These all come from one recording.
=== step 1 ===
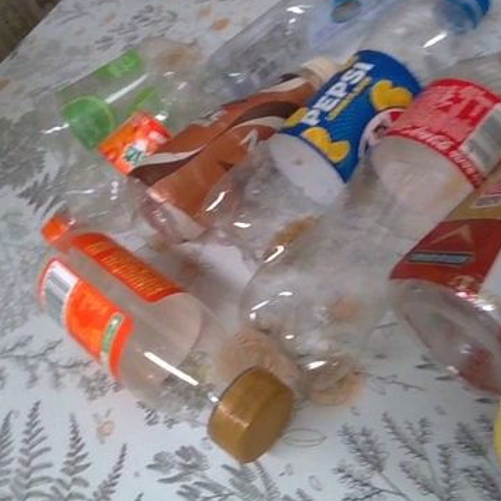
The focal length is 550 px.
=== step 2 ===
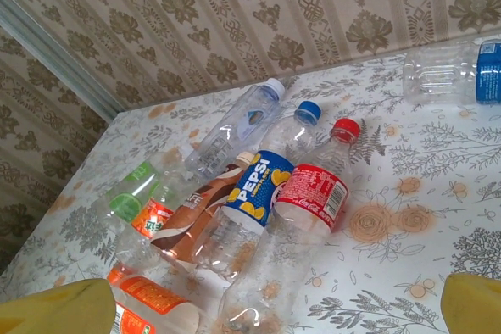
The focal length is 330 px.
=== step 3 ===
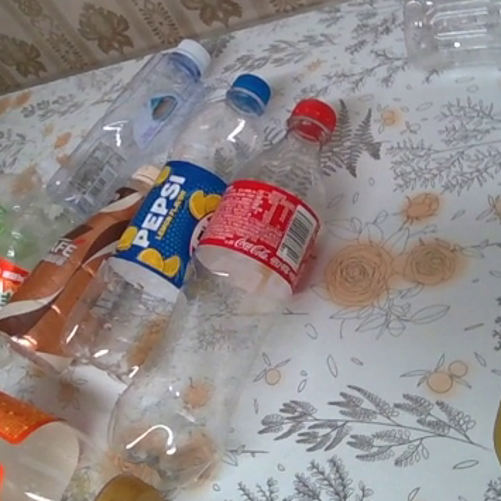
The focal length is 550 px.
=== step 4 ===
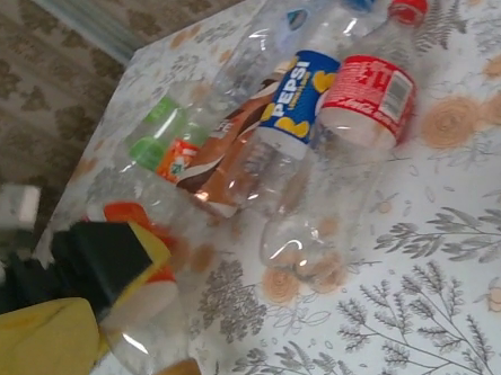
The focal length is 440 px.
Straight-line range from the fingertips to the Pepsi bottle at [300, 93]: 273 millimetres.
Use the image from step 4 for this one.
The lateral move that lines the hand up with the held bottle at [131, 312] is 120 millimetres left.
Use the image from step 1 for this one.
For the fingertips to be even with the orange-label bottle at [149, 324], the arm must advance 149 millimetres.
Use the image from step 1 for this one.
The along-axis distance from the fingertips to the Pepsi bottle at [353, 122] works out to 220 millimetres.
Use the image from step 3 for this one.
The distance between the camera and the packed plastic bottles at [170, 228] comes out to 340 millimetres.
